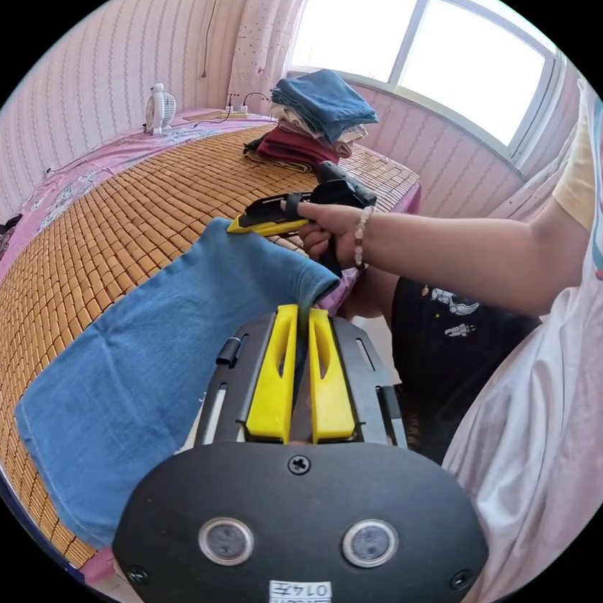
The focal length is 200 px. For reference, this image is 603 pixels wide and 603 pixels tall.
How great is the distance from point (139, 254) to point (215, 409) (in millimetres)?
409

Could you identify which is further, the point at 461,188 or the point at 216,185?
the point at 461,188

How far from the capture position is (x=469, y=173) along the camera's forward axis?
3.257 feet

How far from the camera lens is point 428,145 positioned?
1050 millimetres

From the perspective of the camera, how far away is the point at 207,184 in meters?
0.475

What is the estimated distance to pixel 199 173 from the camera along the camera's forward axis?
1.668ft

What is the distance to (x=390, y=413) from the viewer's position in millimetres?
63

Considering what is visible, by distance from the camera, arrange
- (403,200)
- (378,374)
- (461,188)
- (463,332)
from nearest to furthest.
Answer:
1. (378,374)
2. (463,332)
3. (403,200)
4. (461,188)

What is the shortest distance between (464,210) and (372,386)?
1862 millimetres

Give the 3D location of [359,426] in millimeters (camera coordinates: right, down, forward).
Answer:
(20, 42, 59)

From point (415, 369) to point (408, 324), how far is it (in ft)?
0.238

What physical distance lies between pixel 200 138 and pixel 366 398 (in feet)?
3.792

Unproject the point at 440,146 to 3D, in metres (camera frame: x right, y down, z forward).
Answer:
(1.002, -1.139, 1.001)

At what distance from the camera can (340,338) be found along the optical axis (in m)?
0.095

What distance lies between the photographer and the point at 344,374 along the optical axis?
0.079 meters

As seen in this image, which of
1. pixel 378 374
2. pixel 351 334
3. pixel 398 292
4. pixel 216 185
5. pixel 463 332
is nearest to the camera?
pixel 378 374

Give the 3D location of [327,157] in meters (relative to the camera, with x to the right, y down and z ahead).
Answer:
(0.079, -0.457, 0.547)

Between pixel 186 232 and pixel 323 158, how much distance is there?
45.8 centimetres

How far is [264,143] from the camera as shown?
1.742 feet

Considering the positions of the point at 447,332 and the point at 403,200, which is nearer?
the point at 447,332

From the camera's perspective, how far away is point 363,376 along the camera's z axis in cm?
7.7

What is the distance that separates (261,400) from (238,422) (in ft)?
0.039

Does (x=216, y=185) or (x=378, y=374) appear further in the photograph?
(x=216, y=185)
